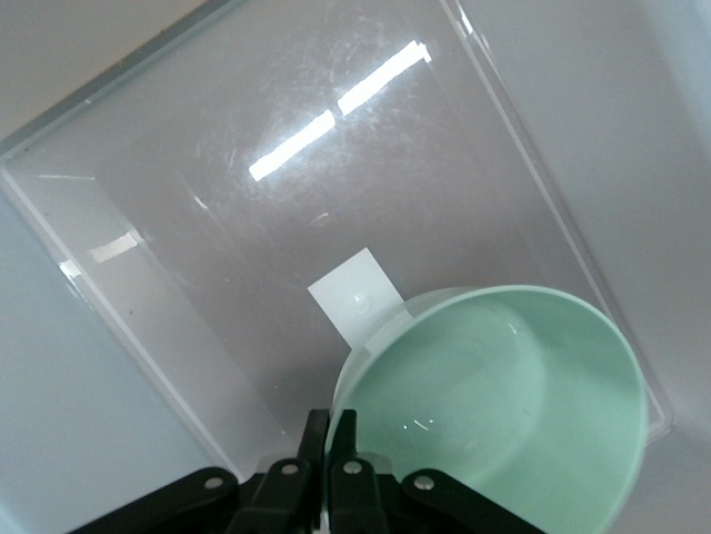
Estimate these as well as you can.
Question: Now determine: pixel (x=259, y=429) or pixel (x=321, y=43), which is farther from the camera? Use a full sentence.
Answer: Of pixel (x=259, y=429) and pixel (x=321, y=43), the camera is farther from pixel (x=259, y=429).

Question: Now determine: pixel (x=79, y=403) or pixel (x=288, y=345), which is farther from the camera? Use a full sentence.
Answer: Of pixel (x=79, y=403) and pixel (x=288, y=345), the camera is farther from pixel (x=288, y=345).

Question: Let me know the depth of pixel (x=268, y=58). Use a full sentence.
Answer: The distance from the camera to pixel (x=268, y=58) is 18.9 cm.

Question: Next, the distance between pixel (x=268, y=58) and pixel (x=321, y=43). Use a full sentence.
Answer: The distance of pixel (x=268, y=58) from pixel (x=321, y=43) is about 2.4 cm.

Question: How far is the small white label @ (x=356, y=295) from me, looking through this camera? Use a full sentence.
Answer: The small white label @ (x=356, y=295) sits 20.9 cm from the camera.

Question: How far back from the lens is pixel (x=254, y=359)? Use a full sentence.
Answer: The estimated depth of pixel (x=254, y=359) from the camera is 21.2 cm.

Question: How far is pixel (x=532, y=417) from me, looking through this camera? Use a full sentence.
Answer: From the lens, pixel (x=532, y=417) is about 18.9 cm away.

